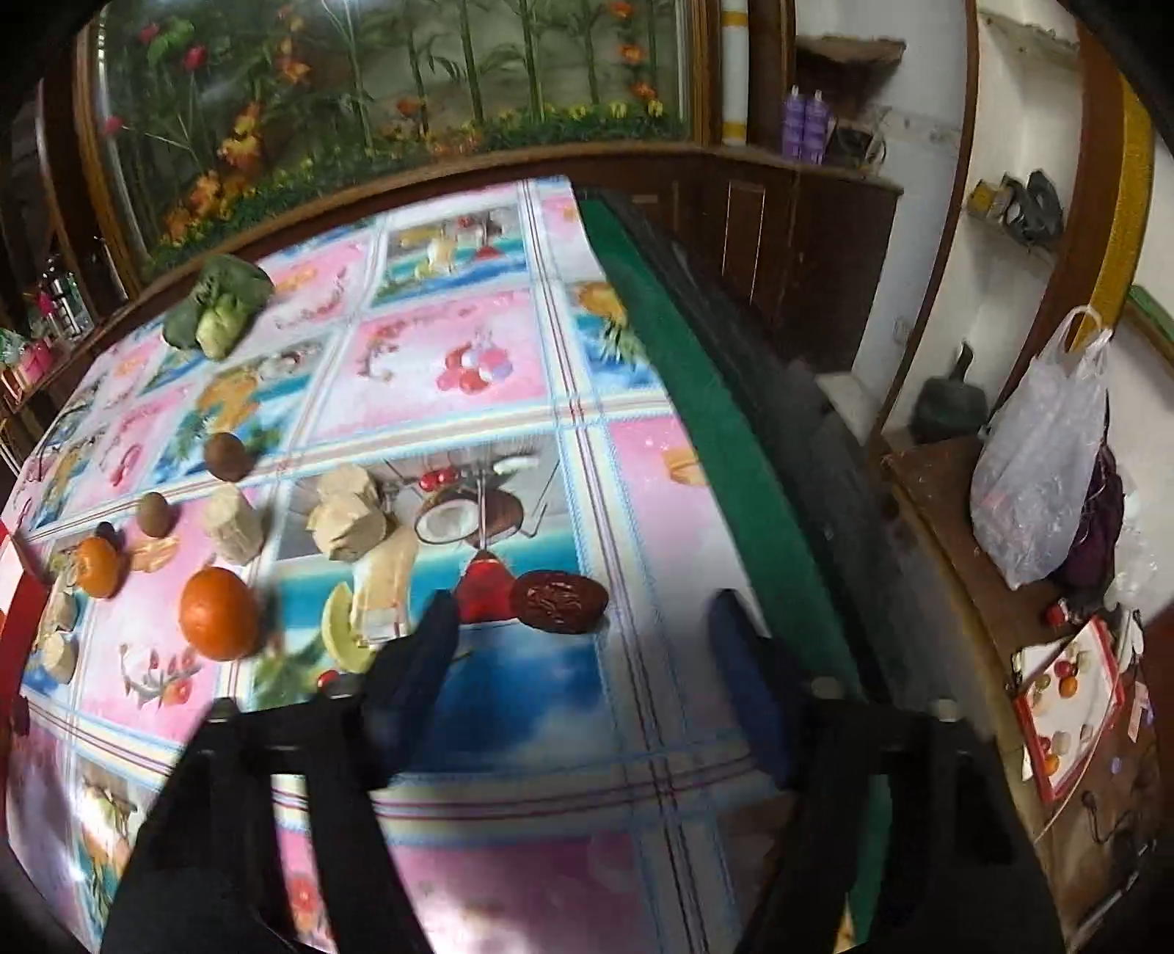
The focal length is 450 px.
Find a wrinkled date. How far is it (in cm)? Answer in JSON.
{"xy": [552, 601], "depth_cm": 12.1}
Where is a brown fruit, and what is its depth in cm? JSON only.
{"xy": [226, 459], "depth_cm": 16.7}
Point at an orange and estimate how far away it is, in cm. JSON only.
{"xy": [218, 607], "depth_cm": 10.7}
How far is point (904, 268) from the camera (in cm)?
97.2
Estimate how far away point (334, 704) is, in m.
0.07
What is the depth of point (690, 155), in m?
0.91
